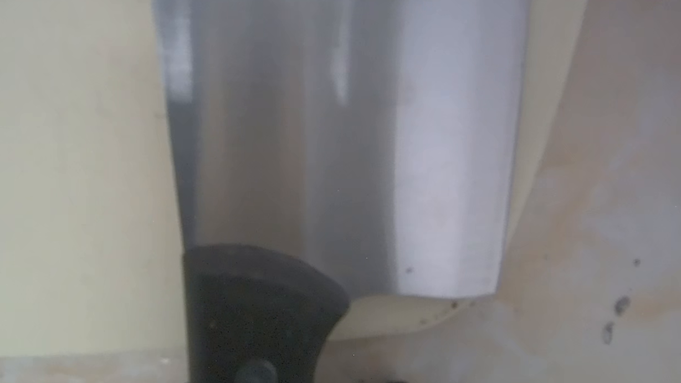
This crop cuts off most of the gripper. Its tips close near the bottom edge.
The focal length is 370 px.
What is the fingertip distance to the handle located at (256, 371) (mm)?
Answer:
From the end effector fingertips to the handle located at (256, 371) it is 26 mm.
